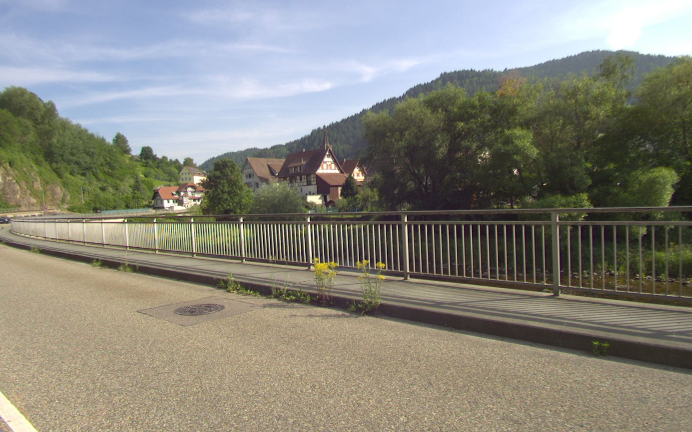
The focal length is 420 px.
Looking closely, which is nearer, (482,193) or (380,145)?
(482,193)

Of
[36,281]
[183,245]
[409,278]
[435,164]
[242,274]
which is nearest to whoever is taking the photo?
[409,278]

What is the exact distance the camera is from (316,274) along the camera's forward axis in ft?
28.0

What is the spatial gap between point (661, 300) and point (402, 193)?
152 feet

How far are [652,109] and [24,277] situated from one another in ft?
152

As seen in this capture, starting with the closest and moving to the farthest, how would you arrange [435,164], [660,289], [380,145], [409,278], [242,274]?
[660,289], [409,278], [242,274], [435,164], [380,145]

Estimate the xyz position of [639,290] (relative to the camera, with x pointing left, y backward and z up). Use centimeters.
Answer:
(-364, -552, -90)

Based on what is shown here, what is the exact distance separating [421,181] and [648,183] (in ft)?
77.0

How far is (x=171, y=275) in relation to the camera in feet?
32.4

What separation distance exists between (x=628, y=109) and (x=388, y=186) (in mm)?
24284

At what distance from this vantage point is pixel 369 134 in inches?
2001

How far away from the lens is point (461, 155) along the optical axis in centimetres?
5359

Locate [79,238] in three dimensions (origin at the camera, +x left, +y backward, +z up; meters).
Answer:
(12.22, -18.73, -0.98)

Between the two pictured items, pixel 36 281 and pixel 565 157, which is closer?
pixel 36 281

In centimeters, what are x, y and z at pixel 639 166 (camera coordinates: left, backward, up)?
(-2475, -3749, 409)

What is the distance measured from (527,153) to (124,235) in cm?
3147

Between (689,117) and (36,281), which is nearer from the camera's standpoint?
(36,281)

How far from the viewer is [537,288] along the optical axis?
6359 mm

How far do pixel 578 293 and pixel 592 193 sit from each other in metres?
37.0

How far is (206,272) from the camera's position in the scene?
9.33 metres

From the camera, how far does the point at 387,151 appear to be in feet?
158

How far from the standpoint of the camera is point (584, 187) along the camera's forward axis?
37.8 metres

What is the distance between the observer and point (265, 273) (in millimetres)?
8798
